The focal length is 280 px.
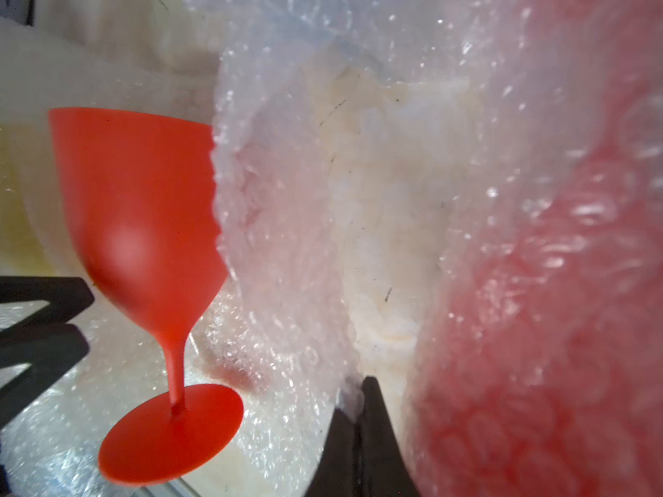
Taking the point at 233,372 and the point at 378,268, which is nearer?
the point at 378,268

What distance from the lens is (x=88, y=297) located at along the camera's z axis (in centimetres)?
16.3

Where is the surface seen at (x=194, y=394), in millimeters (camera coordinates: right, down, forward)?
(-87, 88, 190)

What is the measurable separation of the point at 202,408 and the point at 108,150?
5.60 inches

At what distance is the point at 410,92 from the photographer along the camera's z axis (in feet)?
0.420

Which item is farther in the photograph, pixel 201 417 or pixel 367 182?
pixel 201 417

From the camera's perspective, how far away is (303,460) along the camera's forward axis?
18.3 centimetres

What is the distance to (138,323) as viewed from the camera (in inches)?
6.39

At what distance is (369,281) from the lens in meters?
0.150

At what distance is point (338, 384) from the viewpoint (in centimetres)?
15.0

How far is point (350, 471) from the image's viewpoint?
0.061 meters

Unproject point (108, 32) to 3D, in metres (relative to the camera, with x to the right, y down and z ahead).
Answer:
(-0.195, -0.178, 0.262)

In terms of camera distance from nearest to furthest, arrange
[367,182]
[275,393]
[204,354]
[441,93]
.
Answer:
[441,93] < [367,182] < [275,393] < [204,354]

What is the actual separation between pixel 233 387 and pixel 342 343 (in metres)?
0.102

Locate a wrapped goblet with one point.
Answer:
(560, 301)

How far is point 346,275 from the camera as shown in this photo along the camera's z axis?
157mm

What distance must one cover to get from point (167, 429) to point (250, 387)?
0.051 metres

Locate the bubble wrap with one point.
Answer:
(284,215)

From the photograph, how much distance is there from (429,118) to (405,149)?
0.054ft
